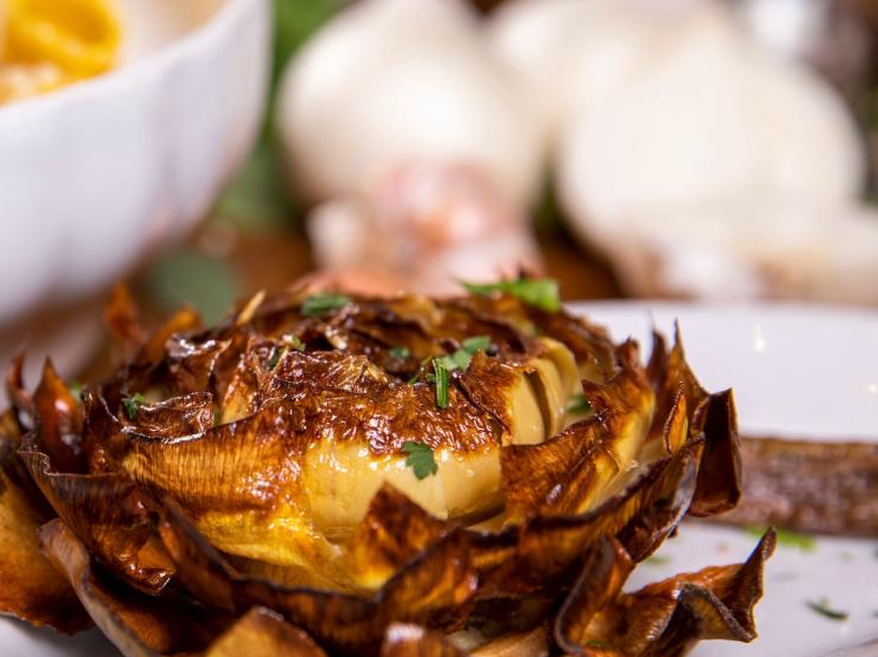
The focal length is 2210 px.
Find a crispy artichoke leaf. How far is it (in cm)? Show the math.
Position in the image: (329, 610)
Edge pixels: (176, 575), (468, 605)
Size in the image = √((468 - 176)² + (605 - 575)²) = 294 px
True size ≈ 3.3 cm
Depth = focal length × true size / size in the image = 2210 × 3.3 / 294 = 24.8 cm
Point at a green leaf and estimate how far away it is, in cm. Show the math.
Position in the image: (191, 283)
Edge pixels: (143, 278), (241, 289)
Size in the image = √((241 - 143)² + (289 - 278)²) = 99 px
True size ≈ 2.1 cm
Depth = focal length × true size / size in the image = 2210 × 2.1 / 99 = 46.9 cm
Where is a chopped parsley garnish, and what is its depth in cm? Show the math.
Position in the image: (522, 291)
Edge pixels: (462, 284), (559, 296)
Size in the image = √((559 - 462)² + (296 - 284)²) = 98 px
True size ≈ 1.4 cm
Depth = focal length × true size / size in the image = 2210 × 1.4 / 98 = 31.6 cm
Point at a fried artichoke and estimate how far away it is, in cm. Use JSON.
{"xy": [367, 506], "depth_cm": 26.0}
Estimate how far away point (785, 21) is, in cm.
61.7
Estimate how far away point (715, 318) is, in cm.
36.4
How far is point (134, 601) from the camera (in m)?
0.266
